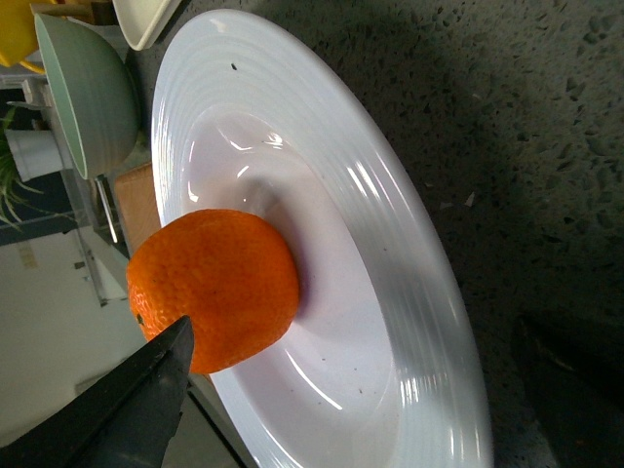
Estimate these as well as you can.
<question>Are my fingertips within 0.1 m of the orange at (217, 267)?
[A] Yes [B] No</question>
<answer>[A] Yes</answer>
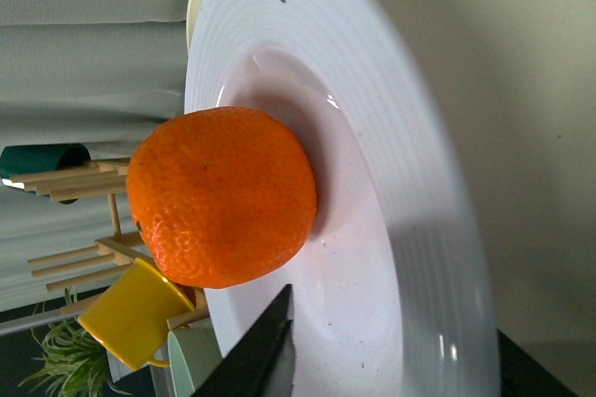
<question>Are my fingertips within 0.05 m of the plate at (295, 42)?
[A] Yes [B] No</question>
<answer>[B] No</answer>
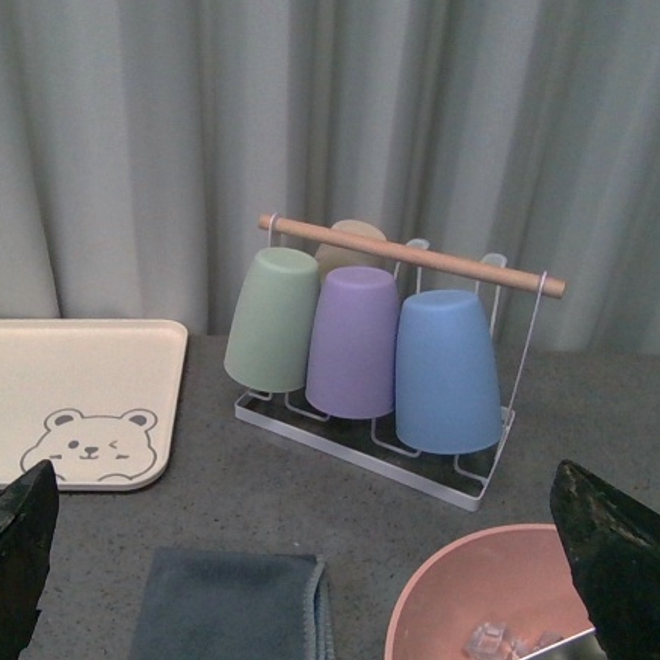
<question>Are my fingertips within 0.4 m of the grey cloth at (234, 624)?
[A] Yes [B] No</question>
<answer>[A] Yes</answer>
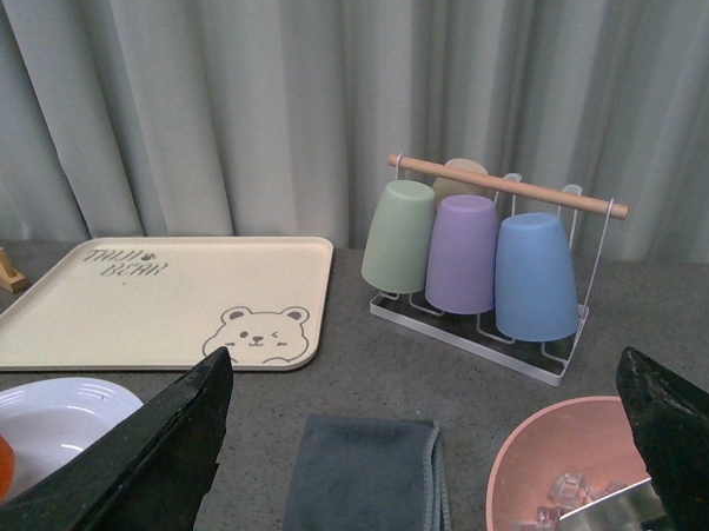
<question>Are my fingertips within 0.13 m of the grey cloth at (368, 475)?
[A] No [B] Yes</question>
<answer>[A] No</answer>
